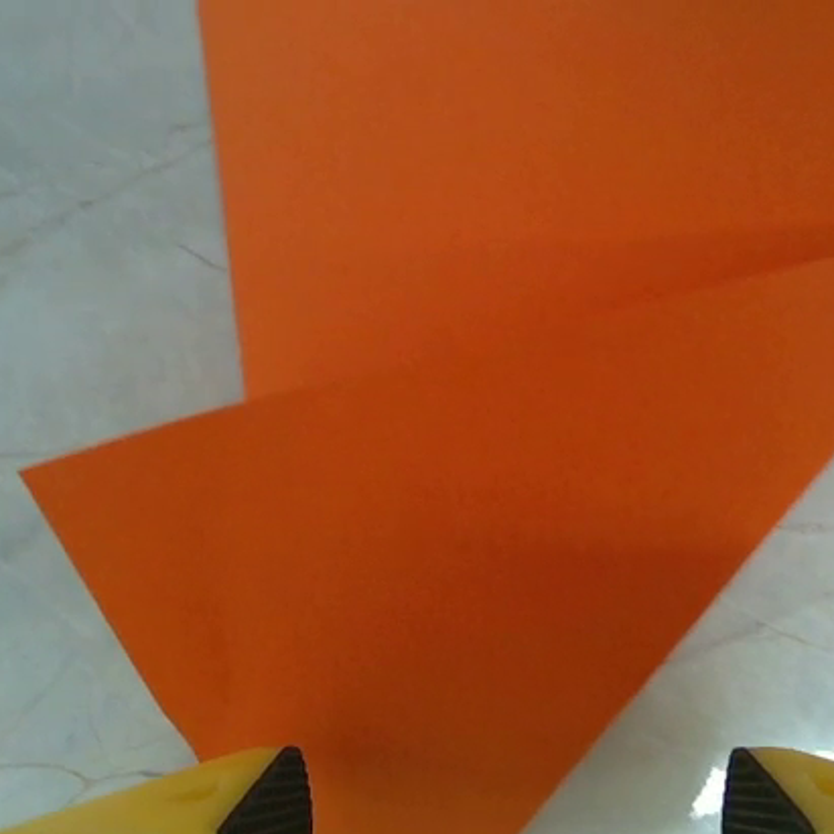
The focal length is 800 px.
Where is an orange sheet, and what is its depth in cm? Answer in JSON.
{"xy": [585, 264], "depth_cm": 11.7}
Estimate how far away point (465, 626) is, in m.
0.119
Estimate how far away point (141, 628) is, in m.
0.118
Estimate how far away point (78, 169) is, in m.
0.116
